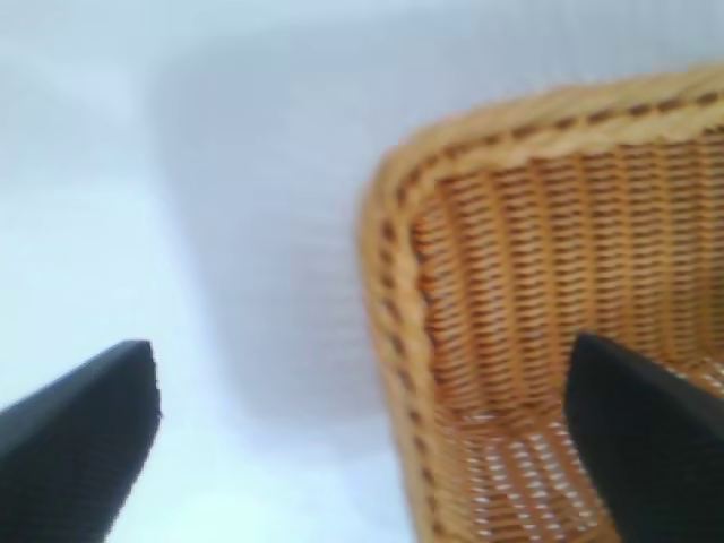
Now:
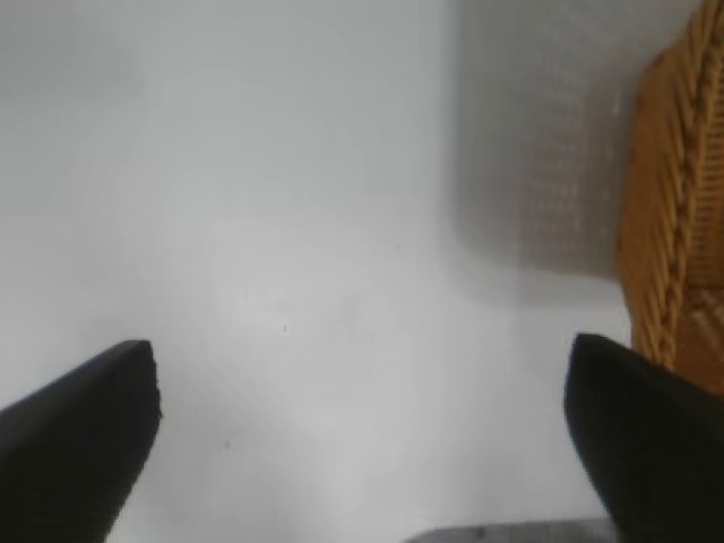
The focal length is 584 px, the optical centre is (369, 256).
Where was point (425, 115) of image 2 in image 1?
[176, 302]
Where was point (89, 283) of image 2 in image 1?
out of view
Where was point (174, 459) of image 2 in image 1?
out of view
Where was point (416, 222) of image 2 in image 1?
[196, 412]
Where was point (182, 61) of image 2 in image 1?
out of view
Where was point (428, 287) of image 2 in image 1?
[227, 475]
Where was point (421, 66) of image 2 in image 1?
[156, 252]
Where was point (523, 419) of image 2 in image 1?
out of view
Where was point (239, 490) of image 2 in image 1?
out of view
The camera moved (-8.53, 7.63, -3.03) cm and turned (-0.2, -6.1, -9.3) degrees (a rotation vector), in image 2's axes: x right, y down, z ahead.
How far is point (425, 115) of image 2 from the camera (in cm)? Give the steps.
In image 1: (176, 302)
Lens distortion: small
With the camera's turn undone = (176, 302) rotated by (0.2, 6.1, 9.3) degrees = (238, 273)
Disparity in x = 238 − 425 = -187 px
Pixels from centre = 238 − 369 = -131 px
Depth = (focal length × move right − pixels from centre × move ahead) ÷ disparity = (584 × (-8.53) − (-131) × (-3.03)) ÷ (-187) = (-4981.52 − 396.93) ÷ (-187) = -5378.45 ÷ (-187) = 28.8 cm
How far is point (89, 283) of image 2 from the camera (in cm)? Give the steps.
In image 1: out of view, so can't triangulate
Depth by eye ≈ 29.7 cm
